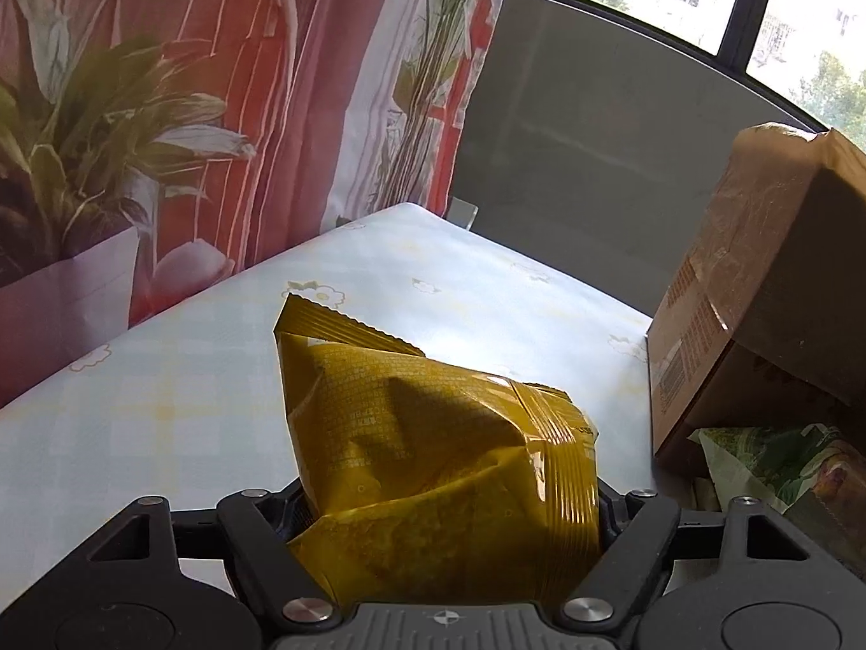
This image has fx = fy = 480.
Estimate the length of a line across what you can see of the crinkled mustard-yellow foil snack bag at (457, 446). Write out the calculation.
Physical size ≈ 7.7 cm
Opposite edges: (295, 452), (594, 442)
Apparent size = √((594 - 295)² + (452 - 442)²) = 299 px
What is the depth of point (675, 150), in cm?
124.9
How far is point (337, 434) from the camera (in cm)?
11.5
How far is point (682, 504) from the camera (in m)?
0.26
